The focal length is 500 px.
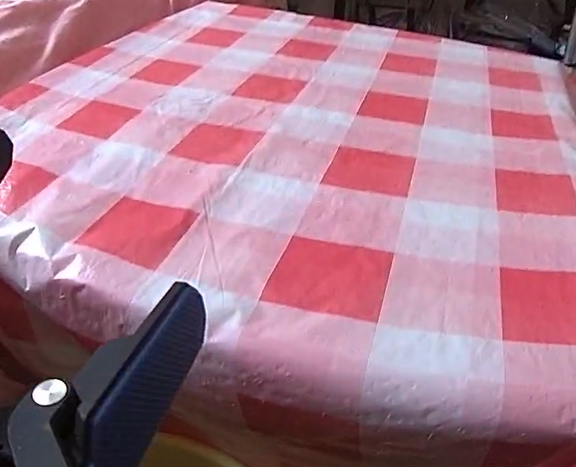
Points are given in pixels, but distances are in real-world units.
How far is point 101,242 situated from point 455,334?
0.189 meters

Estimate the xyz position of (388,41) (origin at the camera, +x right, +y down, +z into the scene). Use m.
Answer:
(0.113, -0.223, 0.542)

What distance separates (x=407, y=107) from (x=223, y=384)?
0.292 m

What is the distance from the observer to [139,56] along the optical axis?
49.3 centimetres

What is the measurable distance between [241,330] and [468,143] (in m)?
0.235

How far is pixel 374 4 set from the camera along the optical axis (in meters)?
1.599

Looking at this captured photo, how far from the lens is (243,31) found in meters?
0.555

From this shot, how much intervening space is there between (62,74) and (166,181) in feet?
0.759

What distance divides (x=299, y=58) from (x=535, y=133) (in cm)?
25.4

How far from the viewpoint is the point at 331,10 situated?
1.396m

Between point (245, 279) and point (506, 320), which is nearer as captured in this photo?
point (506, 320)

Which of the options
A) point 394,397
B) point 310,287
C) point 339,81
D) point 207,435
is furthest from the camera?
point 339,81

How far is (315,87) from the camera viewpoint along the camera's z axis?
0.437 metres

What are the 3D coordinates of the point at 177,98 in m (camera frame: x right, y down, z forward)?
(-0.099, -0.112, 0.414)

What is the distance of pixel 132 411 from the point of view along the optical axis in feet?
0.277

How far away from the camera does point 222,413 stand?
23.8cm

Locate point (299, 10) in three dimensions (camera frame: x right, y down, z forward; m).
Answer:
(0.014, -0.583, 1.222)

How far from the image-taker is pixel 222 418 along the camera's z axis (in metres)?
0.250

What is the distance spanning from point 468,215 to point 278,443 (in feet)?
0.569

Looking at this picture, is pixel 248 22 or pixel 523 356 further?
pixel 248 22

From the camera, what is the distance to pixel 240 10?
62.3 cm

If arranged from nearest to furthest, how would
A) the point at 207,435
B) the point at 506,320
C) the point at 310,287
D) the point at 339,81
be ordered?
1. the point at 506,320
2. the point at 310,287
3. the point at 207,435
4. the point at 339,81

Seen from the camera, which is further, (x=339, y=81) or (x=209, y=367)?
(x=339, y=81)
